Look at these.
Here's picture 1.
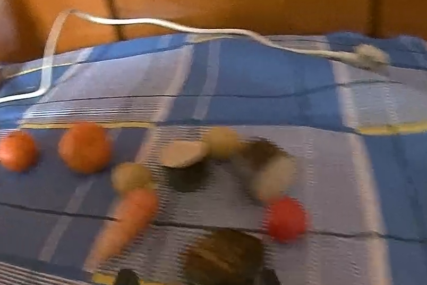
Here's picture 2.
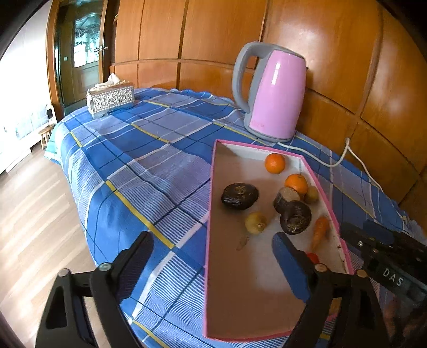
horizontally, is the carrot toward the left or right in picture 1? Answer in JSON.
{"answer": "left"}
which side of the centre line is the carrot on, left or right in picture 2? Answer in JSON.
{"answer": "right"}
